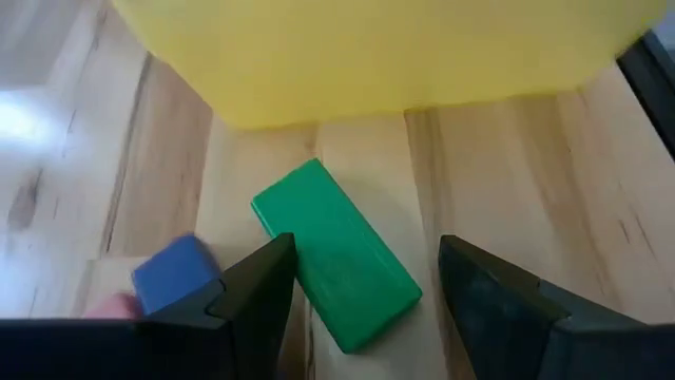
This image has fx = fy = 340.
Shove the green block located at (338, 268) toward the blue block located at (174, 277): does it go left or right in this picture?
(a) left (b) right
a
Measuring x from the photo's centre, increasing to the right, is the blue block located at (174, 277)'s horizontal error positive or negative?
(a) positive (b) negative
b
